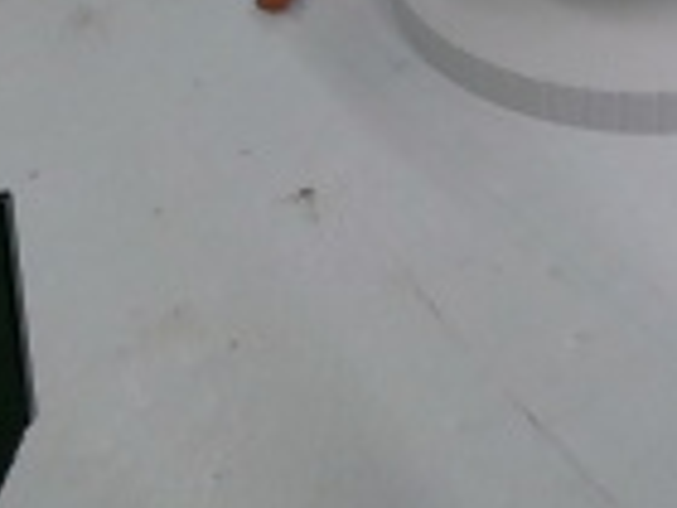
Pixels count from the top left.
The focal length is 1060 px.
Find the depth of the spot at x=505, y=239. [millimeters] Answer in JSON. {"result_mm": 274}
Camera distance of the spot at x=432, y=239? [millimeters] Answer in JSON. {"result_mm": 279}
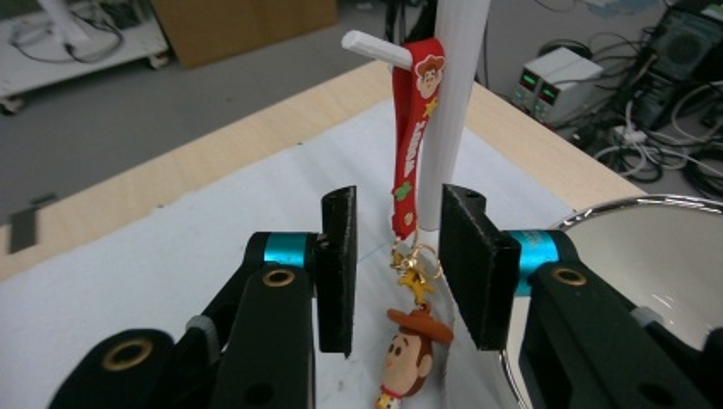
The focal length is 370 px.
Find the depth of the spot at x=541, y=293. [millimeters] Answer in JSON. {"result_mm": 66}
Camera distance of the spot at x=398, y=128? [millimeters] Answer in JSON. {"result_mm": 173}
